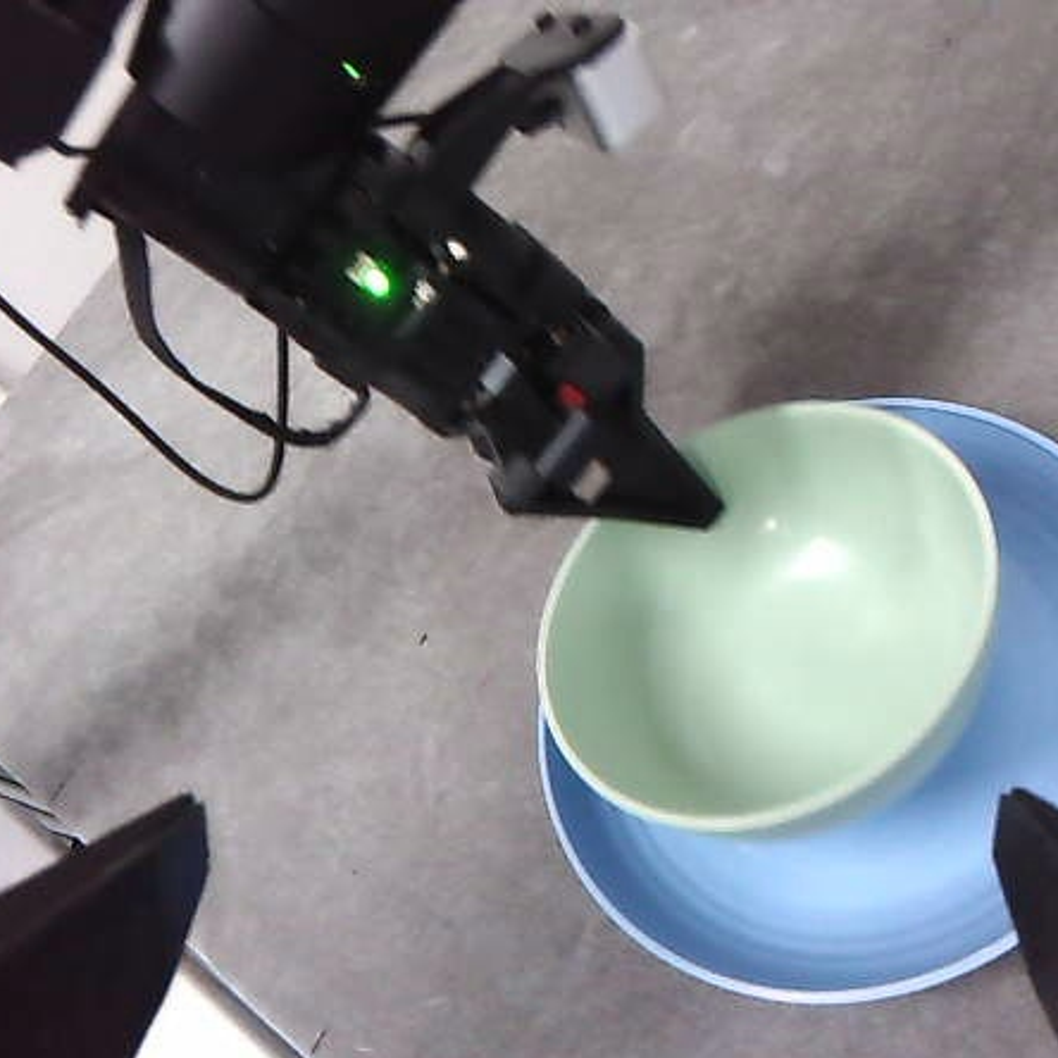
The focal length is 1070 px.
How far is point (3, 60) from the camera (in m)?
0.25
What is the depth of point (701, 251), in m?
0.49
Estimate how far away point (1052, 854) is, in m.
0.11
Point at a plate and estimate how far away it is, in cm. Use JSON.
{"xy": [875, 906], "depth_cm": 30.9}
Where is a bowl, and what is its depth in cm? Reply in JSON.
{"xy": [768, 668], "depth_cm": 35.2}
